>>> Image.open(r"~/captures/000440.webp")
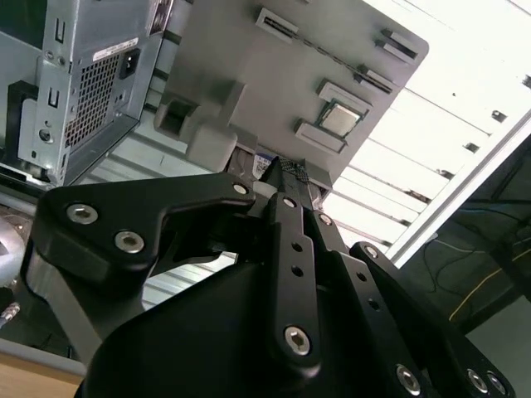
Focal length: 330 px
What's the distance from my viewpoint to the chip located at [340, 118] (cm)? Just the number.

34

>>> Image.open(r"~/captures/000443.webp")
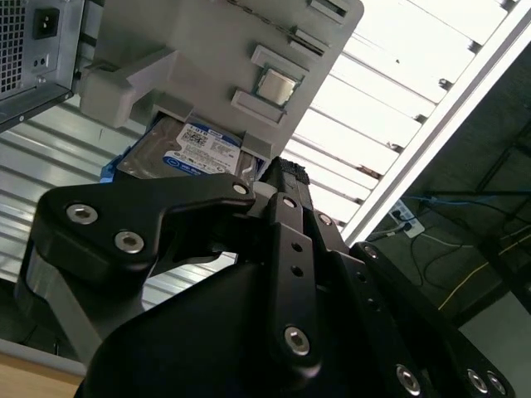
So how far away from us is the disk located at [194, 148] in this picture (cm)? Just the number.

30

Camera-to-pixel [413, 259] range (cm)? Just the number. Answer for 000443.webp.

152

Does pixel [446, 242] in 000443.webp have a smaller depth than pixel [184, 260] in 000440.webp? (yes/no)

no

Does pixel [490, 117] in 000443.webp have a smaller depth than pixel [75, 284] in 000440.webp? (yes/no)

no

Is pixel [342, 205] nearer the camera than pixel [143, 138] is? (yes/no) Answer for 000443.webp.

no

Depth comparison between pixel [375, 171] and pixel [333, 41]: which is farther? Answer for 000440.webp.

pixel [375, 171]

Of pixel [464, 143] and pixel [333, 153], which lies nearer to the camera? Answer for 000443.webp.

pixel [333, 153]

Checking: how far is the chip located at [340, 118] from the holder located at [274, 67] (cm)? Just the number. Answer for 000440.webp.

9

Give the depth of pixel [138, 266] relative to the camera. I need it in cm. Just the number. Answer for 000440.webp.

7

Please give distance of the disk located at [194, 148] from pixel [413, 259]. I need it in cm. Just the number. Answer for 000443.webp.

148

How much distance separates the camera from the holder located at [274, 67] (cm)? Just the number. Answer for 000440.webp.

33

